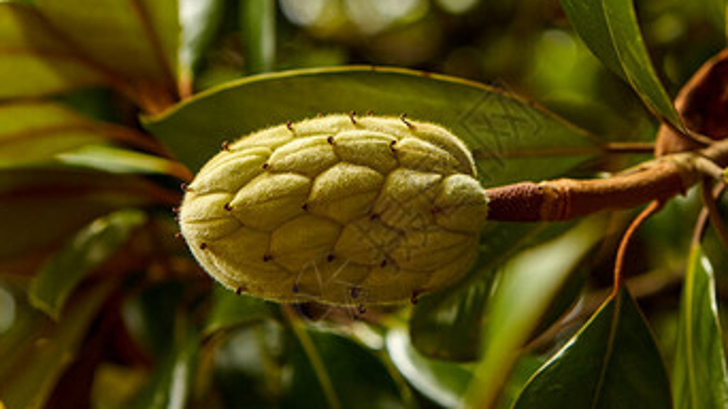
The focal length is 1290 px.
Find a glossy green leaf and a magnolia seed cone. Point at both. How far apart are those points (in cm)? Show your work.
Glossy green leaf: pixel (382, 92), depth ~ 40.4 cm
Magnolia seed cone: pixel (337, 211), depth ~ 32.6 cm
Gap in the image plane ~ 3.8 cm
Depth gap = 40.4 - 32.6 = 7.8 cm
Straight-line distance = sqrt(gap in the image plane**2 + depth gap**2) = sqrt(3.8**2 + 7.8**2) = 8.7 cm
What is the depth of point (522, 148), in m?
0.42
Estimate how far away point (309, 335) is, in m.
0.51
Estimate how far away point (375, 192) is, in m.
0.33
